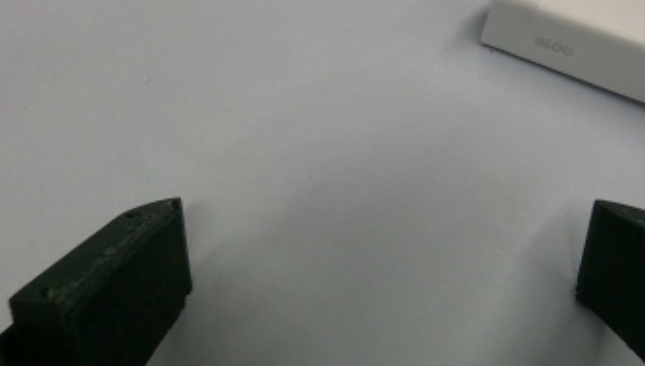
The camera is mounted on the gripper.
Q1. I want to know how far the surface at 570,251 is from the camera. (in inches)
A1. 4 in

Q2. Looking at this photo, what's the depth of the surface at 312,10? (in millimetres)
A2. 135 mm

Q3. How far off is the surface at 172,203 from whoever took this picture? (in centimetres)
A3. 8 cm

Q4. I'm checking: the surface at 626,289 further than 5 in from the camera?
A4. no

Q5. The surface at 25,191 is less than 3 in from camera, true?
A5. no

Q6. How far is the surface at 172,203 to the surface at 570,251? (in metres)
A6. 0.09 m

